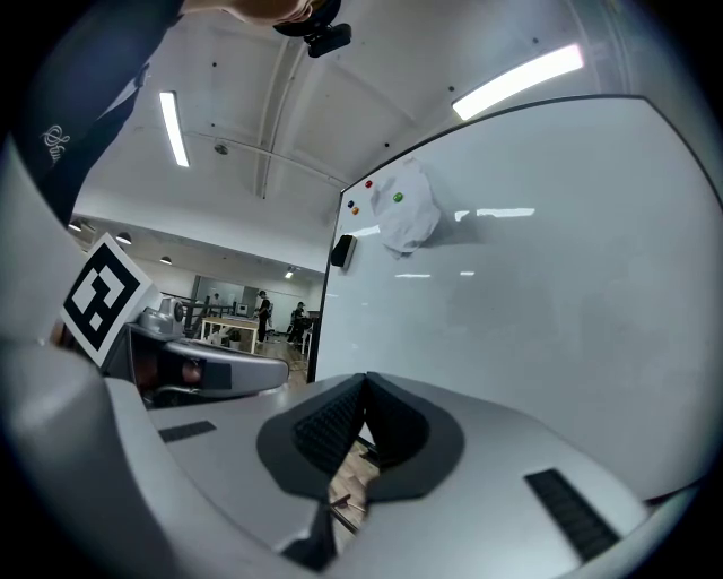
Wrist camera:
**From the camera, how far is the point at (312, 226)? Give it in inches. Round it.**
Its depth is about 138in.

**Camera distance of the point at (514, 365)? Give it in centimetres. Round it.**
Close to 21cm.

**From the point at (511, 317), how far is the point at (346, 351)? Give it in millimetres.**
419mm or so.

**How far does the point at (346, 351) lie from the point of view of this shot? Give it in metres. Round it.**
It's roughly 0.49m from the lens.

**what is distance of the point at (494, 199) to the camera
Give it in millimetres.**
The camera is 279mm from the point at (494, 199).

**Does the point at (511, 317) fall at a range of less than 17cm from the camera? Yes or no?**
no

